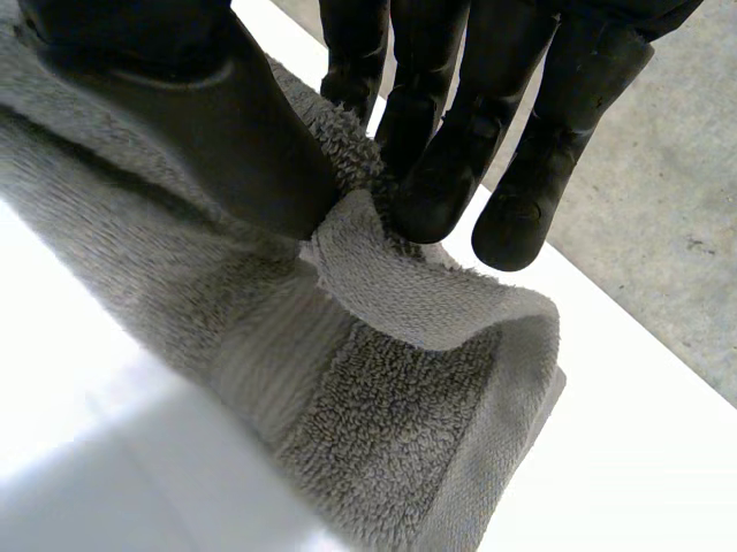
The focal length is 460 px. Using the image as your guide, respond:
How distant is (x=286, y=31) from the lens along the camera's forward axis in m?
0.648

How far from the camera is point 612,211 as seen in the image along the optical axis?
0.535m

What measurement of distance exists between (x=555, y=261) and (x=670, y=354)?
0.167 metres

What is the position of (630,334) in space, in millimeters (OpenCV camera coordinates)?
(304, 71, 515)

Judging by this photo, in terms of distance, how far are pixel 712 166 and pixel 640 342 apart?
203 millimetres

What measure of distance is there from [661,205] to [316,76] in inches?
17.70

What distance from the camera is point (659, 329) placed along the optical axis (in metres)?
0.538

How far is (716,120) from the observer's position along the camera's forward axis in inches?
18.30

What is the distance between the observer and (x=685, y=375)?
1.664ft

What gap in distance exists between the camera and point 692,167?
484mm

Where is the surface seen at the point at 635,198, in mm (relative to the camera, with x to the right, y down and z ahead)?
(312, -85, 519)

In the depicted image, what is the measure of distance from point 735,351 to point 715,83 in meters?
0.291

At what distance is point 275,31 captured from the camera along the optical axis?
63.1cm

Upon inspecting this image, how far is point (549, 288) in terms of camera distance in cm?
50.3

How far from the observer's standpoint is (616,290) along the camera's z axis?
551 millimetres

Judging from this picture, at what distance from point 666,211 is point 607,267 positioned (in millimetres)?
89

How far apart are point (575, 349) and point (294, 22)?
604 millimetres

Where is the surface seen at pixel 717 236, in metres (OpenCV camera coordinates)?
(0.383, -0.039, 0.487)
